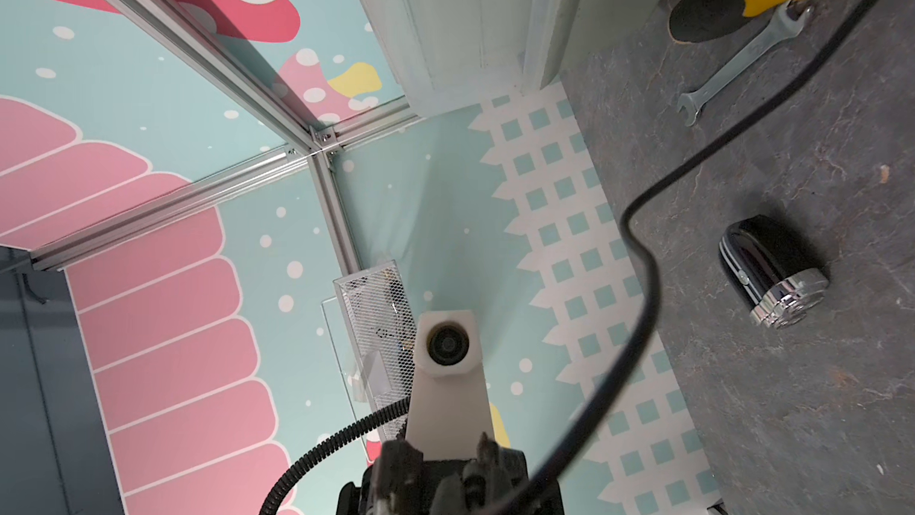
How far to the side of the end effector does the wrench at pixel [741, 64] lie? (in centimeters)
17.4 centimeters right
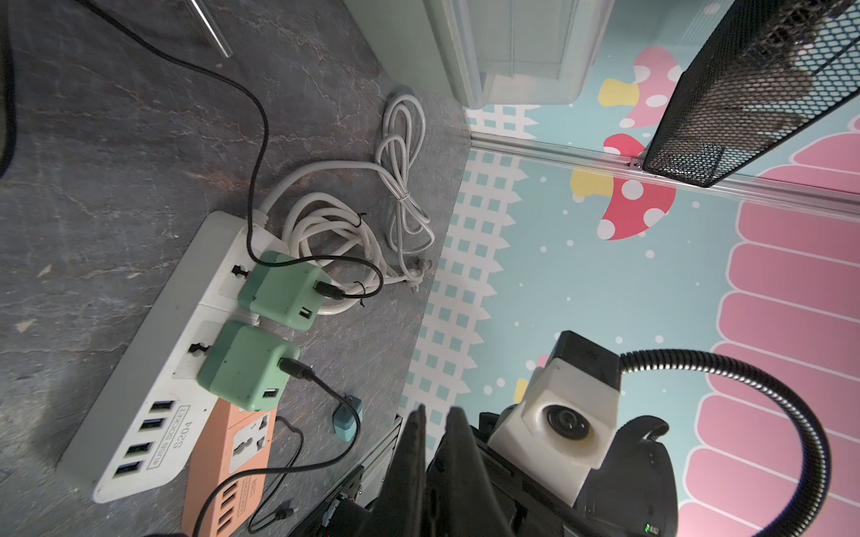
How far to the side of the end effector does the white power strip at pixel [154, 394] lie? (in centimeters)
15.5 centimeters left
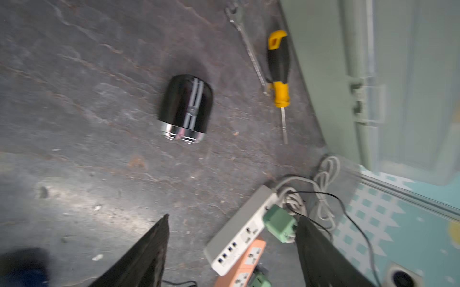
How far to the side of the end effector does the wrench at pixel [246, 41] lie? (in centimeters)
2.0 centimeters right
